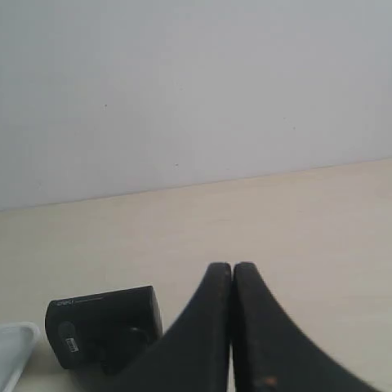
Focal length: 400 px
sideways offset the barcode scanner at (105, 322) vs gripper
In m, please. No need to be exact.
0.11 left

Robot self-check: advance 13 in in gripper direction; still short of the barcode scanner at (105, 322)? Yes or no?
no

